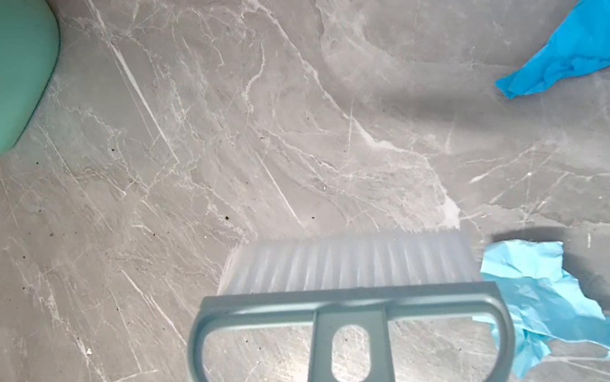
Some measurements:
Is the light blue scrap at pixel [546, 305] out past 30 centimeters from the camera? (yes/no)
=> No
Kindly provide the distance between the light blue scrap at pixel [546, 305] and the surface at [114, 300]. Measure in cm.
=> Best guess: 36.2 centimeters.
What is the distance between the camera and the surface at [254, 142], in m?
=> The camera is 0.304 meters from the surface at [254, 142].
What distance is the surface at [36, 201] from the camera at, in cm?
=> Maybe 43.9 centimeters.
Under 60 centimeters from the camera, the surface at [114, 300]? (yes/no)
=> Yes
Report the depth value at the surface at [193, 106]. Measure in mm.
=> Close to 335 millimeters.
